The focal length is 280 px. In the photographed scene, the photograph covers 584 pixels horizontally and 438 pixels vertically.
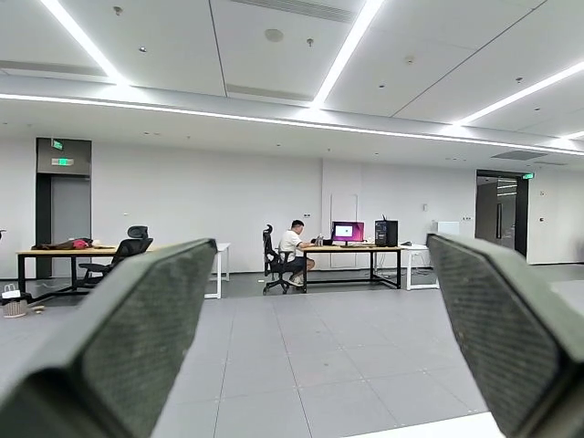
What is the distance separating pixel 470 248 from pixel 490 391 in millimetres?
35

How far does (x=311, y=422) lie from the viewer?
56.28 inches

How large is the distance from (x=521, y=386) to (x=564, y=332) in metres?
0.016

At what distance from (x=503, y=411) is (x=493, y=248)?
0.037 metres

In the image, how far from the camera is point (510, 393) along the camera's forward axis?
6.0 cm

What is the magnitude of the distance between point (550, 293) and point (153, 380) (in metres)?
0.089

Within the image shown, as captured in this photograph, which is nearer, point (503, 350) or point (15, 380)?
point (15, 380)

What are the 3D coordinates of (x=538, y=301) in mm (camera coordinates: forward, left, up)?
(56, -47, -14)

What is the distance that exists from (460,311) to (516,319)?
0.020 meters

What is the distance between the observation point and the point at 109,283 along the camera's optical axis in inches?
2.39

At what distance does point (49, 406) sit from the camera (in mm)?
46

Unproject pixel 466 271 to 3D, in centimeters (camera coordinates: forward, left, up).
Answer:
(7.3, -4.2, -1.0)

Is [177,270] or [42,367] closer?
[42,367]

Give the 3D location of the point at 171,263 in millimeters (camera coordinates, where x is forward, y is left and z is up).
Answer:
(70, 34, -8)

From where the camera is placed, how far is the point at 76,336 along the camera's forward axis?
0.050 metres

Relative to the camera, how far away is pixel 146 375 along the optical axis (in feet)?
0.201

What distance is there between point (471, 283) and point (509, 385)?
0.023 metres

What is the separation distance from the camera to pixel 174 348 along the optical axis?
2.82 inches

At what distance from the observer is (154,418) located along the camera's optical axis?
6.4 cm

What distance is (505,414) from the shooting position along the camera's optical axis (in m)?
0.062
